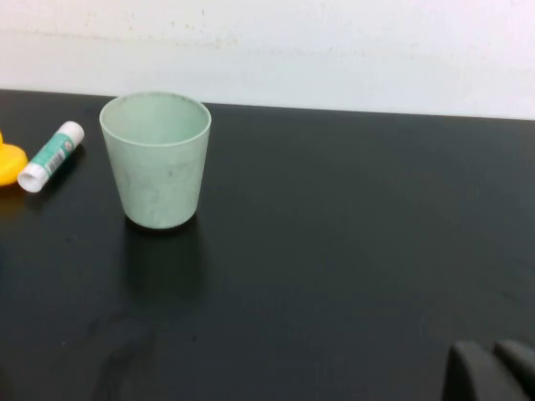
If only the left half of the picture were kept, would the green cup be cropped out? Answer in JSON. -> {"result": "no"}
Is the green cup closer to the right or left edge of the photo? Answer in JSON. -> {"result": "left"}
